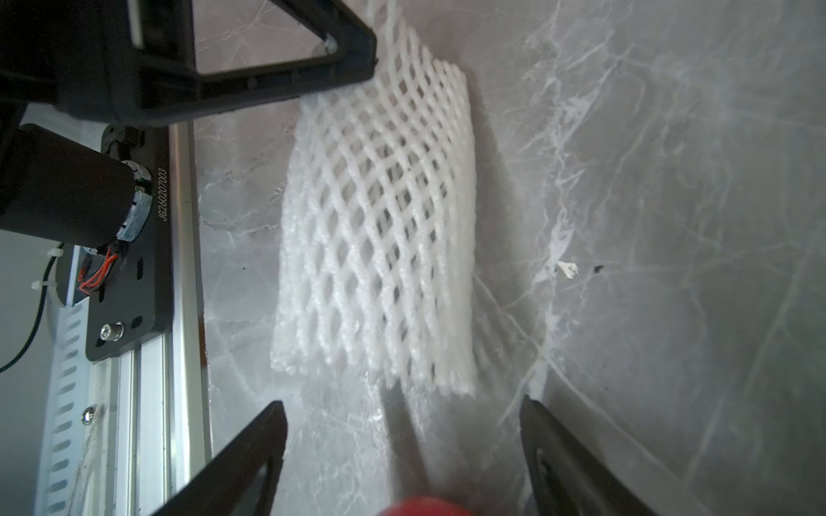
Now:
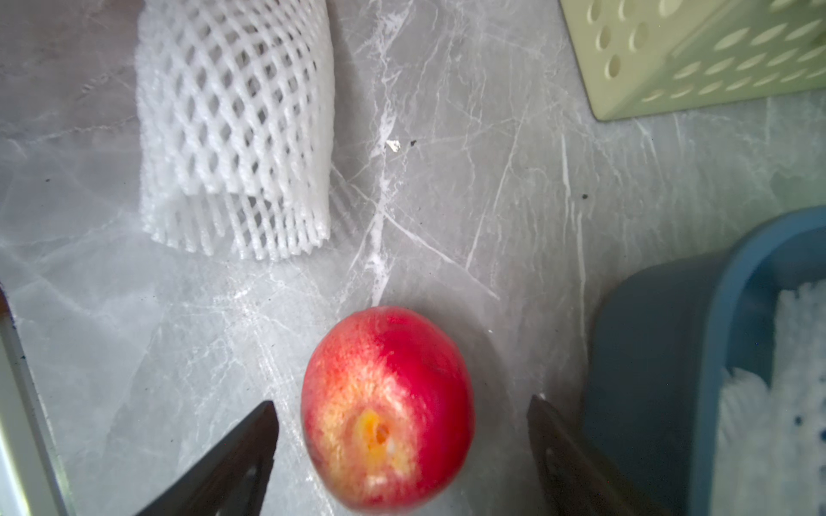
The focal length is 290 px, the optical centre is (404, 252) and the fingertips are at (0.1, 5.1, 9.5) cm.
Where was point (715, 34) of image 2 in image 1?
out of view
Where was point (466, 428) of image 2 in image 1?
out of view
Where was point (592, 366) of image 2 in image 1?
out of view
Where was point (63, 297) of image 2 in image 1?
[239, 375]
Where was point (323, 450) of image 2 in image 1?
out of view
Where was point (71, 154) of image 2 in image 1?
[261, 247]
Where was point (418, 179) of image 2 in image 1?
[604, 322]
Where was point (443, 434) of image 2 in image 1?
out of view
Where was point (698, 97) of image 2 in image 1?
out of view
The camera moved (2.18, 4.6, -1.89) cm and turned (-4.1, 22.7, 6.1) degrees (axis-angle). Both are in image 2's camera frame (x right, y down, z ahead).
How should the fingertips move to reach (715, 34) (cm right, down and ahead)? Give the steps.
Match in image 1: out of view, so can't triangulate
Depth ≈ 10.2 cm
Right of the camera ≈ 11.0 cm
Down from the camera ≈ -7.2 cm
From the fingertips = (right, down, depth) - fingertips = (11.0, -7.2, 10.2) - (0.1, 5.1, 9.5) = (10.9, -12.3, 0.7) cm
Between the fingers? no
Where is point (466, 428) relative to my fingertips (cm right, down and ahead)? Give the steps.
Match in image 1: out of view, so can't triangulate
Depth ≈ 10.1 cm
Right of the camera ≈ 2.2 cm
Down from the camera ≈ 5.7 cm
From the fingertips = (right, down, depth) - fingertips = (2.2, 5.7, 10.1) - (0.1, 5.1, 9.5) = (2.1, 0.6, 0.6) cm
Between the fingers? maybe
